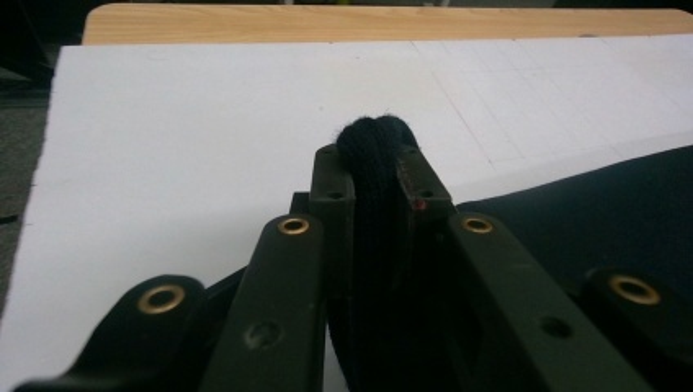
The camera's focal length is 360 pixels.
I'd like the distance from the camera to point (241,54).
Looks like 27.7 cm.
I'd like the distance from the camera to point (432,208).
Looks like 8.5 cm.
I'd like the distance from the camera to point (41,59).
Looks like 93.6 cm.
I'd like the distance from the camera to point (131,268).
Looks like 16.9 cm.
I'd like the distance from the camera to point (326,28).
Looks like 35.1 cm.
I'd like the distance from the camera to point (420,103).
Looks like 27.8 cm.
